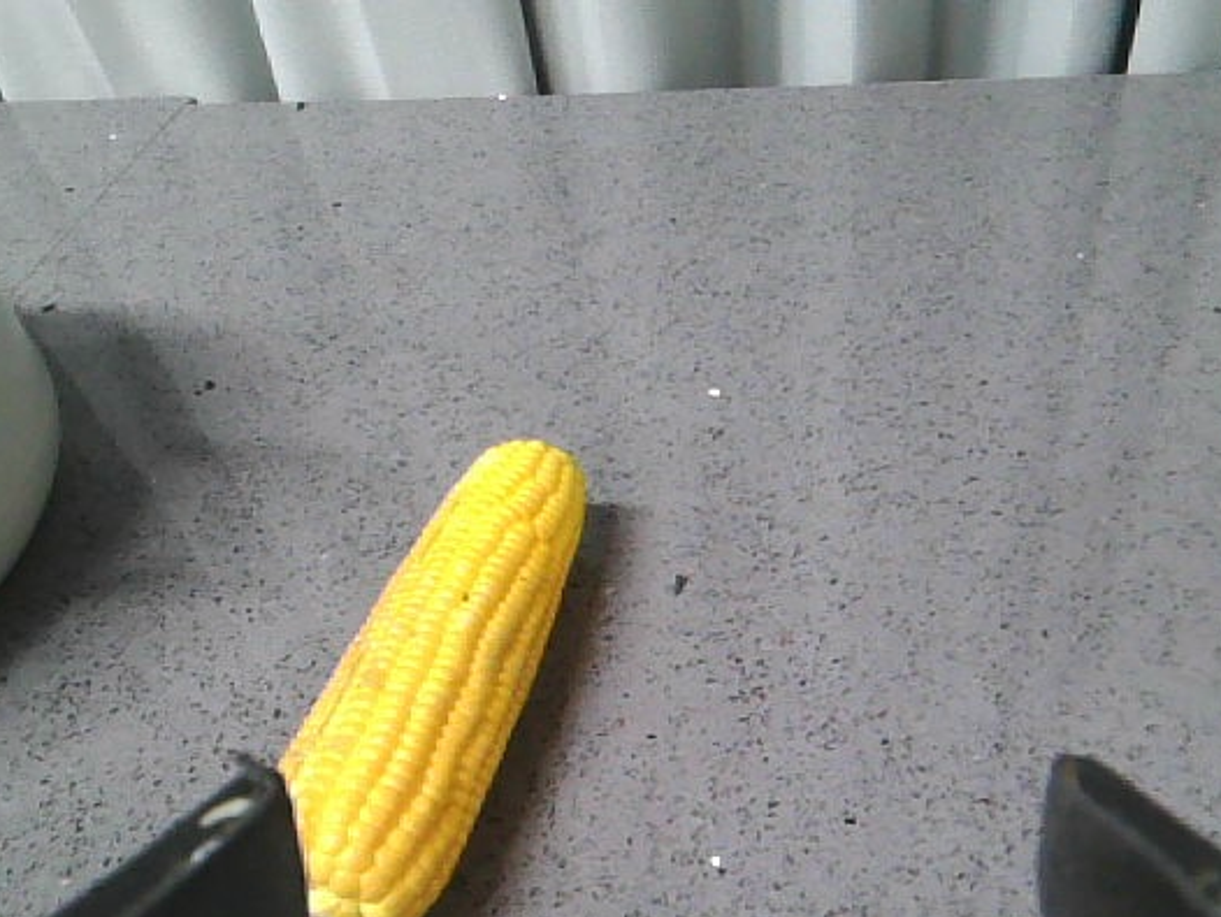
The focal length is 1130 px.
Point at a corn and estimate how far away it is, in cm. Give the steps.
Position in the image: (391, 760)
Endpoints: (347, 652), (514, 722)
Span in the image = sqrt((514 - 347)^2 + (722 - 652)^2) = 181 px
Real span ≈ 4.7 cm
Distance = focal length * real span / span in the image = 1130 * 4.7 / 181 = 29.3 cm
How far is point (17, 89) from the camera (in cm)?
67.7
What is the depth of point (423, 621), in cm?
29.8
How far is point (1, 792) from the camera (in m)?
0.332
